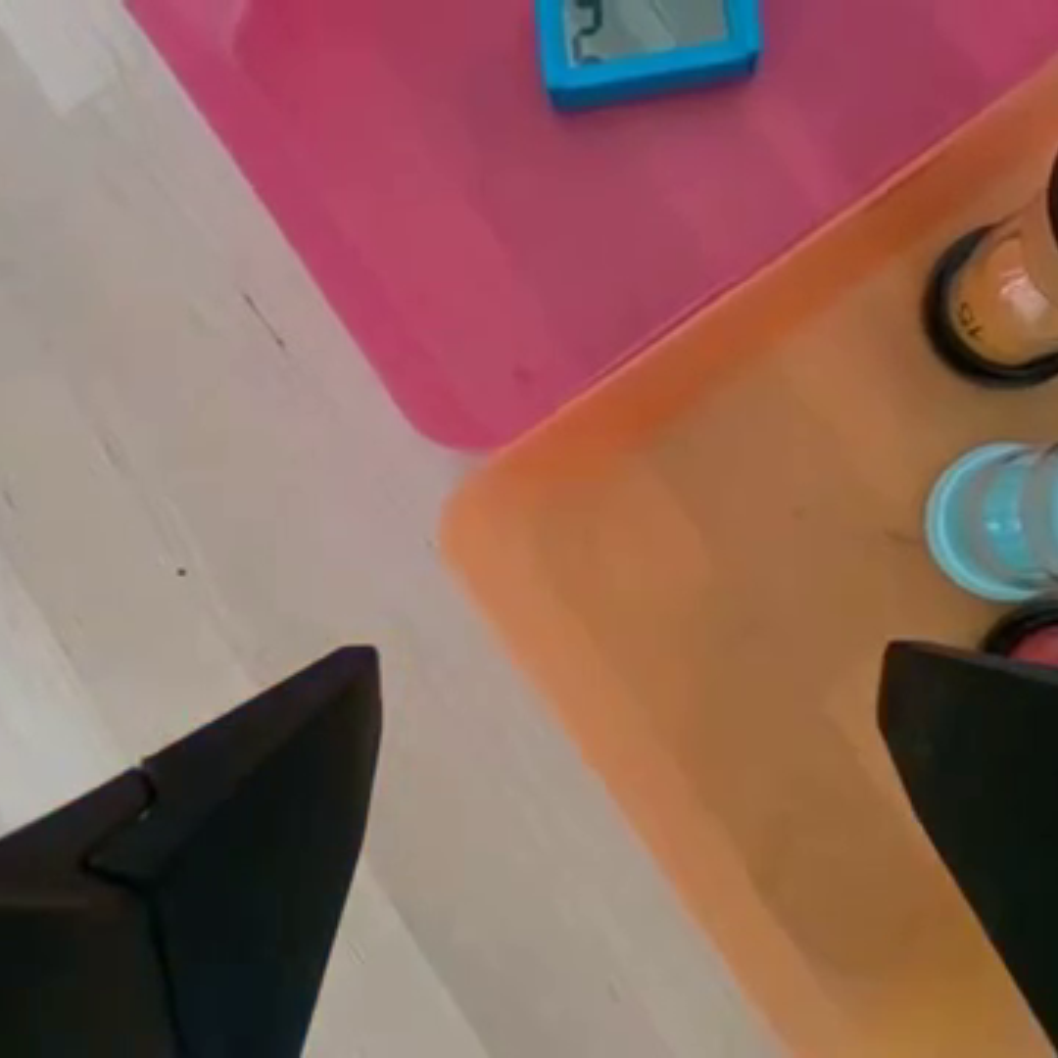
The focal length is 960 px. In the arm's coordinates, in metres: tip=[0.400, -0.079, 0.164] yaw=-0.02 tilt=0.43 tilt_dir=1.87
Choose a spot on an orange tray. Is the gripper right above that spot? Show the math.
Orange tray: at (686, 542)
Going straight down, the gripper lands at: (672, 617)
Offset right in the image ≈ 0.005 m
Offset up in the image ≈ 0.022 m
Image right, in the arm's axes = (cos(yaw), sin(yaw)) = (cos(-0.02), sin(-0.02)) = (1.000, -0.020)
Image up, in the arm's axes = (-sin(yaw), cos(yaw)) = (0.020, 1.000)
Move = offset right · image right + offset up · image up = 0.005 · (1.000, -0.020) + 0.022 · (0.020, 1.000) = (0.005, 0.022) m
Goal = tip + move = (0.400, -0.079) + (0.005, 0.022) = (0.405, -0.057) m
Length of the move = √(0.005² + 0.022²) = 0.023 m
Lined up (within 0.02 m)? 0.023 ≥ 0.02, so no
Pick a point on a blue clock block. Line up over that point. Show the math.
Blue clock block: at (627, 48)
Going straight down, the gripper lands at: (672, 617)
Offset right in the image ≈ -0.012 m
Offset up in the image ≈ 0.164 m
Image right, in the arm's axes = (cos(yaw), sin(yaw)) = (cos(-0.02), sin(-0.02)) = (1.000, -0.020)
Image up, in the arm's axes = (-sin(yaw), cos(yaw)) = (0.020, 1.000)
Move = offset right · image right + offset up · image up = -0.012 · (1.000, -0.020) + 0.164 · (0.020, 1.000) = (-0.009, 0.164) m
Goal = tip + move = (0.400, -0.079) + (-0.009, 0.164) = (0.391, 0.085) m
Length of the move = √((-0.009)² + 0.164²) = 0.164 m
Lined up to begin with (within 0.02 m)? 0.164 ≥ 0.02, so no
